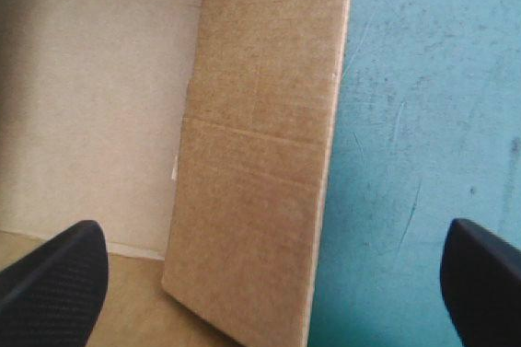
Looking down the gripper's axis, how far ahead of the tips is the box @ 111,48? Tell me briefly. Still 20.7 cm.
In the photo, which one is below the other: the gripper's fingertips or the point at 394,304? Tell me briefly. The point at 394,304 appears below the gripper's fingertips in the photo.
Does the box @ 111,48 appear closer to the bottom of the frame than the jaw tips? No.
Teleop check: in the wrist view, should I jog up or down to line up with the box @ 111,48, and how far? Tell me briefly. 1.7 cm up.
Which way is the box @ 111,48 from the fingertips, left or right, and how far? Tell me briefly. Looks like 10.7 cm left.
